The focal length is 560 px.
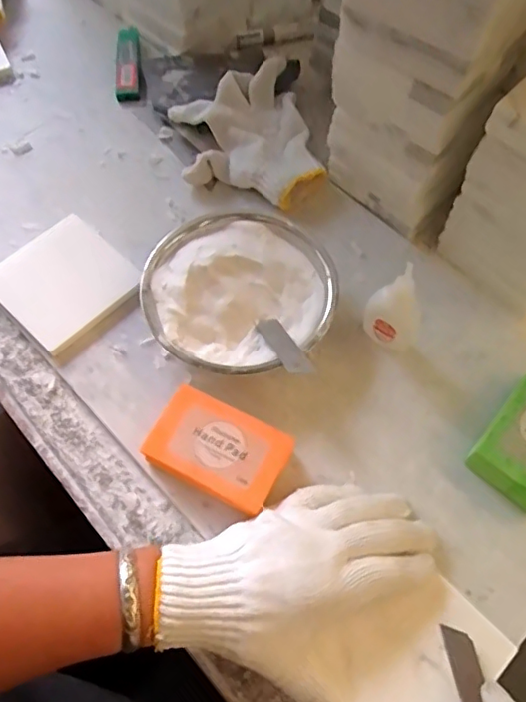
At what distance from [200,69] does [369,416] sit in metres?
0.425

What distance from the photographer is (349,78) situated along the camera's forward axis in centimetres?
43.9

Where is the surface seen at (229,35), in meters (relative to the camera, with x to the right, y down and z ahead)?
(-0.039, -0.360, 0.653)

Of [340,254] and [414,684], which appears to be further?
[340,254]

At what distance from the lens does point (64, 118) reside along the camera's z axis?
0.596 metres

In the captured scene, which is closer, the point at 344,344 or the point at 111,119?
the point at 344,344

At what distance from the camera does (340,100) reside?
46.2 cm

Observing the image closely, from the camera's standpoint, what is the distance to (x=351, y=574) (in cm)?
33.9

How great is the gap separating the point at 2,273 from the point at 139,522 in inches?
9.81

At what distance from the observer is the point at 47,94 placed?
0.610 metres

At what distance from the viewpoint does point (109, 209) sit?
0.526 meters

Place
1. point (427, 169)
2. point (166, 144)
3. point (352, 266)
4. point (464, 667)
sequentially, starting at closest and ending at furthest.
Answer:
1. point (464, 667)
2. point (427, 169)
3. point (352, 266)
4. point (166, 144)

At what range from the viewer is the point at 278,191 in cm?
50.9

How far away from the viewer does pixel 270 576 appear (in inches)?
12.94

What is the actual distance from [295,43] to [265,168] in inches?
9.45

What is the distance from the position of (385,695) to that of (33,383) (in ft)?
1.126

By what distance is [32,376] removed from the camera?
46.0cm

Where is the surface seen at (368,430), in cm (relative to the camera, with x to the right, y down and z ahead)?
(8.2, 6.2, 43.5)

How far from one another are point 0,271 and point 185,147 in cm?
21.8

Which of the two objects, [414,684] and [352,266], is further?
[352,266]

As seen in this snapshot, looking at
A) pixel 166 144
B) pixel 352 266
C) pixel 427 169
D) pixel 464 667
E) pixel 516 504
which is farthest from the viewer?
pixel 166 144

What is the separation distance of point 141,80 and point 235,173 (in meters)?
0.170

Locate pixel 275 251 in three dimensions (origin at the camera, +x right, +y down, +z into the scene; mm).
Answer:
(11, -83, 469)
